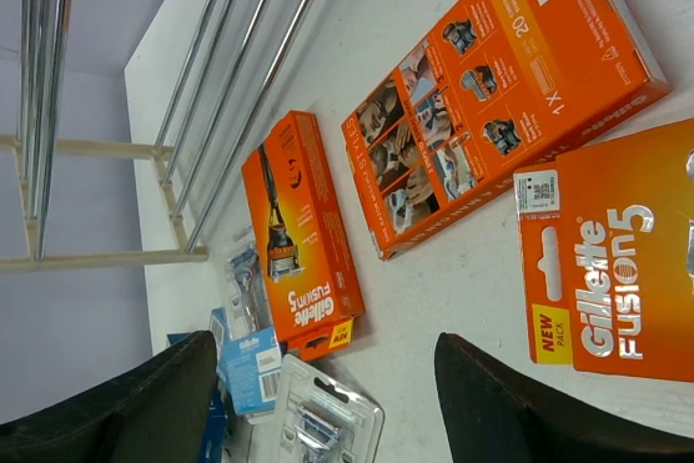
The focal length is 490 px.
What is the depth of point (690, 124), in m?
0.18
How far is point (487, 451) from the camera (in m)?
0.10
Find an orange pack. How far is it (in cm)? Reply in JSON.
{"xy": [537, 63], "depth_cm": 22.7}
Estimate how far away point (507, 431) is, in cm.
8.6
